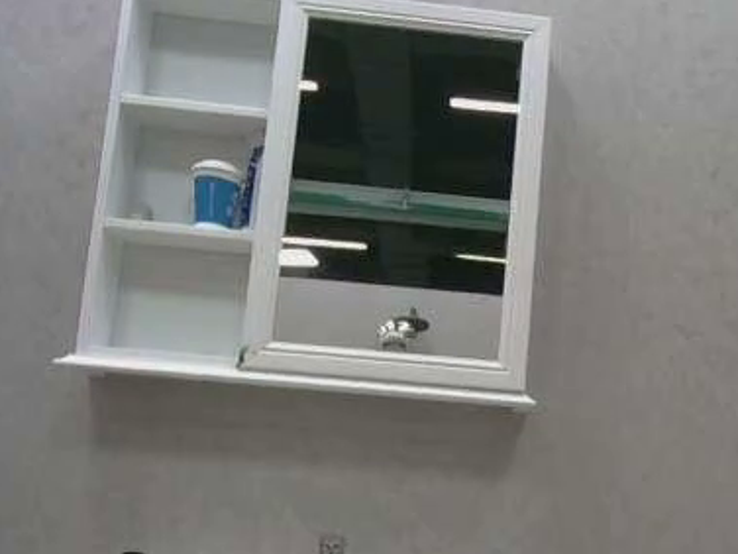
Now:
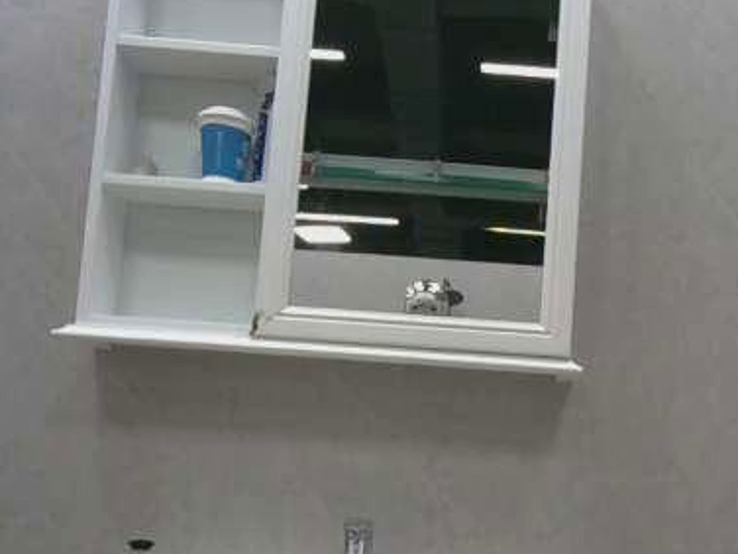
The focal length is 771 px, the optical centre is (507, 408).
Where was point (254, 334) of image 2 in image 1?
[240, 367]
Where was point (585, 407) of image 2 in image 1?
[538, 436]
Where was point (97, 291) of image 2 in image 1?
[96, 325]
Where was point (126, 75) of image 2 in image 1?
[127, 129]
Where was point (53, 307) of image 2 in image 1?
[54, 338]
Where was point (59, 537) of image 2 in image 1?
[52, 549]
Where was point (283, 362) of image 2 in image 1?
[265, 391]
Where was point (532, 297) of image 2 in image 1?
[493, 332]
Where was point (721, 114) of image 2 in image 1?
[662, 177]
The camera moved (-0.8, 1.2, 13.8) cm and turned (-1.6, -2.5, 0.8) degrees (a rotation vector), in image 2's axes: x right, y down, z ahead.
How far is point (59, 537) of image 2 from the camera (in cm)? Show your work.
Same point in image 1: (52, 549)
Lens distortion: small
Corrected for the turn = (52, 549) rotated by (1.6, 2.5, -0.8) degrees = (100, 530)
Disparity in x = 100 − 59 = 41 px
Pixels from centre = 100 − 507 = -407 px
Depth = (focal length × move right − pixels from centre × move ahead) ÷ disparity = (771 × (-0.8) − (-407) × 13.8) ÷ 41 = (-616.8 − (-5616.6)) ÷ 41 = 4999.8 ÷ 41 = 121.9 cm
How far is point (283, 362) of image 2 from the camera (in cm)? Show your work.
Same point in image 1: (265, 391)
Lens distortion: small
Corrected for the turn = (265, 391) rotated by (1.6, 2.5, -0.8) degrees = (301, 373)
Disparity in x = 301 − 283 = 18 px
Pixels from centre = 301 − 507 = -206 px
Depth = (focal length × move right − pixels from centre × move ahead) ÷ disparity = (771 × (-0.8) − (-206) × 13.8) ÷ 18 = (-616.8 − (-2842.8)) ÷ 18 = 2226 ÷ 18 = 123.7 cm
